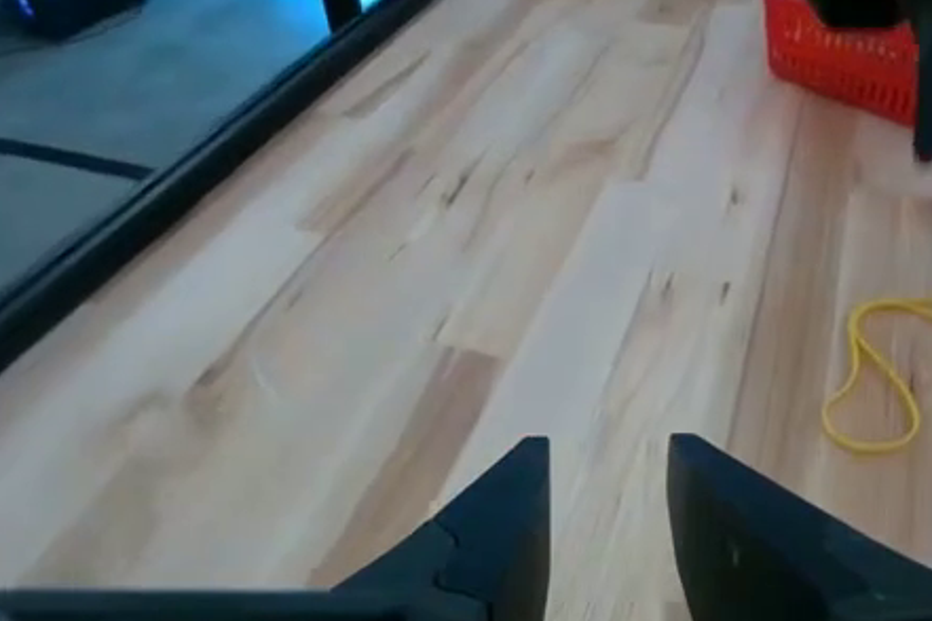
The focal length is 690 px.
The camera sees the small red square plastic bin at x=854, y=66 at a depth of 41.3 cm.
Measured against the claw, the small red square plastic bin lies right.
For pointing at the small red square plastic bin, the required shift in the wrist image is up.
